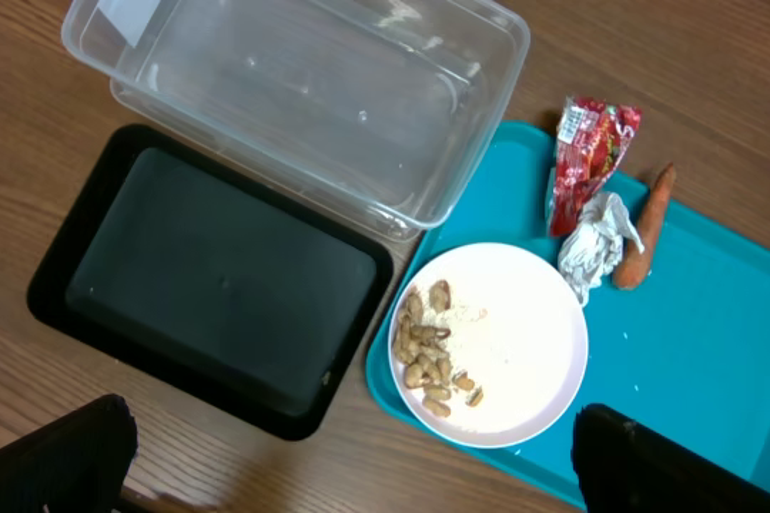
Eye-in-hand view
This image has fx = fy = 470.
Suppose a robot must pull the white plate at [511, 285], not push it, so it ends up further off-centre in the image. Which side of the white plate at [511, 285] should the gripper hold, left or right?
Right
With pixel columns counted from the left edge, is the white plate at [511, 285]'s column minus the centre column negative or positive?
Positive
